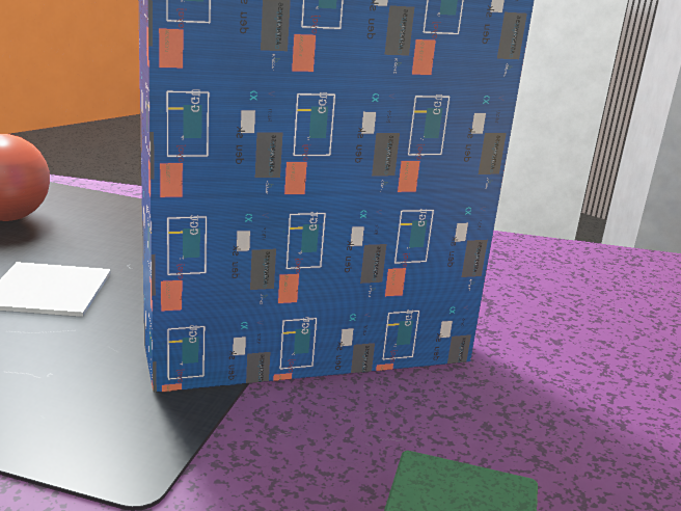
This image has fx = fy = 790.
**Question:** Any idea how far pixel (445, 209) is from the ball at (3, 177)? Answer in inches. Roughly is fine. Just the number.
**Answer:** 13

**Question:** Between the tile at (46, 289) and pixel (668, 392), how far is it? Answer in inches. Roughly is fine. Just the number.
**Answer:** 15

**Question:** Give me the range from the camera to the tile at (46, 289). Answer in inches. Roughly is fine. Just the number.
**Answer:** 20

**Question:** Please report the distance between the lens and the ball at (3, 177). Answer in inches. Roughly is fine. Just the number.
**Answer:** 23

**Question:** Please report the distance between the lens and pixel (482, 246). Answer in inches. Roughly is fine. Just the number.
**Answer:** 17

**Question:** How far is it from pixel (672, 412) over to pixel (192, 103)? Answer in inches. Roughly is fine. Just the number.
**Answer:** 12

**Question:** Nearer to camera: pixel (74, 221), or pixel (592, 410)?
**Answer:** pixel (592, 410)

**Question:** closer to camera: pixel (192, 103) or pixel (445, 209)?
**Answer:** pixel (192, 103)

